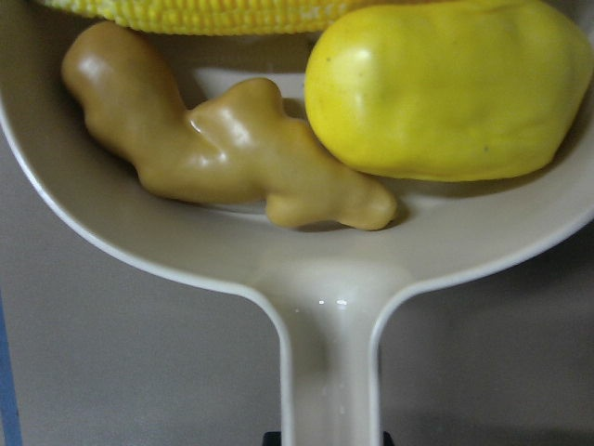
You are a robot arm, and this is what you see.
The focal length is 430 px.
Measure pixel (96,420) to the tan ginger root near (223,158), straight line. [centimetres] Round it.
16cm
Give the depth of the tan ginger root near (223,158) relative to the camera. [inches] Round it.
6in
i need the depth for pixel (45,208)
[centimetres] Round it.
20cm
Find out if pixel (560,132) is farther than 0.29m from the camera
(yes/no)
no
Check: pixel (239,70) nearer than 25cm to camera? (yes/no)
yes
